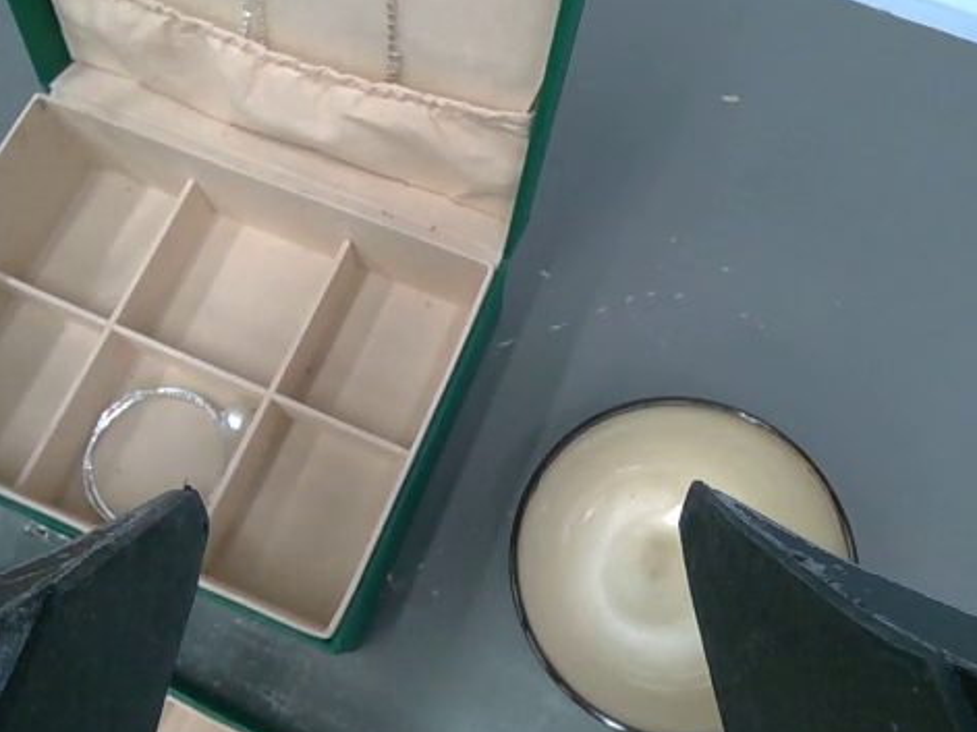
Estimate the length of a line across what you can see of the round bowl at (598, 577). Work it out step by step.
Actual span ~ 12.9 cm
Edge pixels: (567, 694), (760, 421)
Apparent span = sqrt((760 - 567)**2 + (694 - 421)**2) = 334 px
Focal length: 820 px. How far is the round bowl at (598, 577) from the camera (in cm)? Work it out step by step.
Depth = focal length * actual span / apparent span = 820 * 12.9 / 334 = 31.7 cm
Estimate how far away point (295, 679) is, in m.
0.352
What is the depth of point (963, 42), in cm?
45.0
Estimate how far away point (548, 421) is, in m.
0.386
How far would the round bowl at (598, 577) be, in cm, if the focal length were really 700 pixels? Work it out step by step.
Depth = focal length * actual span / apparent span = 700 * 12.9 / 334 = 27.0 cm
